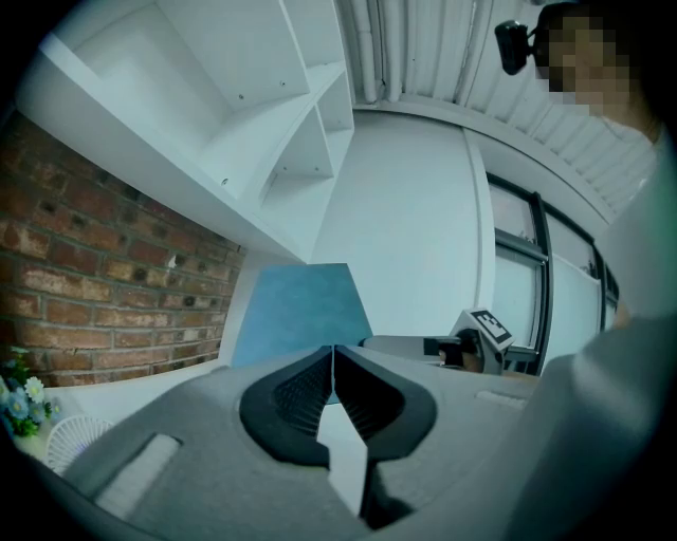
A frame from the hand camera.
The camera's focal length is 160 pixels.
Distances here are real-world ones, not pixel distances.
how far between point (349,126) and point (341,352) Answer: ~32.1 in.
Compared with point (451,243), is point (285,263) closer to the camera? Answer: Yes.
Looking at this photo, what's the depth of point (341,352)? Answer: ~3.8 in.
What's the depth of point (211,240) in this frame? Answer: ~17.1 in.
